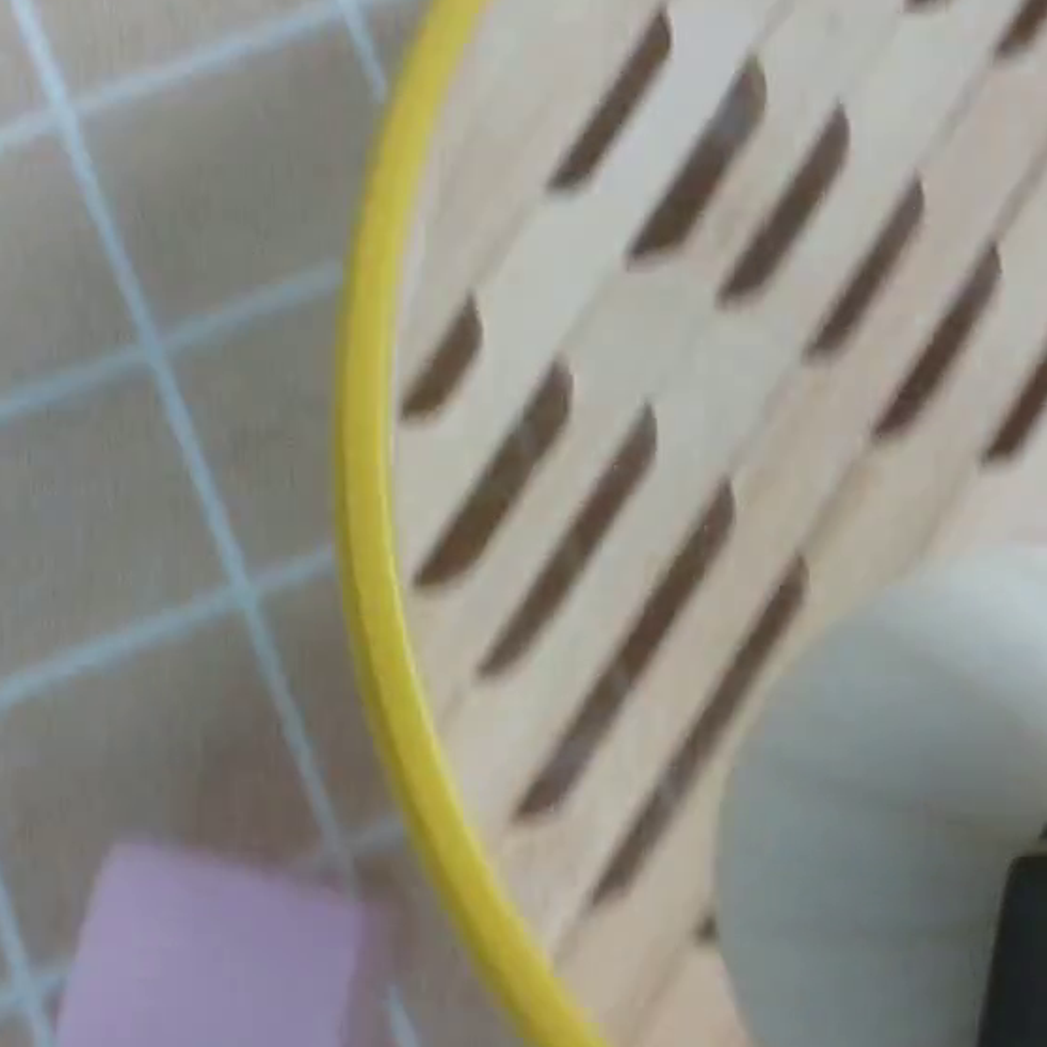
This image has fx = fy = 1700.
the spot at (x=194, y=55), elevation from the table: 0 inches
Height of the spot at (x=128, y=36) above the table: 0 inches
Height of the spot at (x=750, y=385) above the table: 1 inch
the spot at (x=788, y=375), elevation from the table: 1 inch
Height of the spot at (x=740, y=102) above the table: 1 inch
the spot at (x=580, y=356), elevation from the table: 1 inch
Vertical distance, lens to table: 10 inches
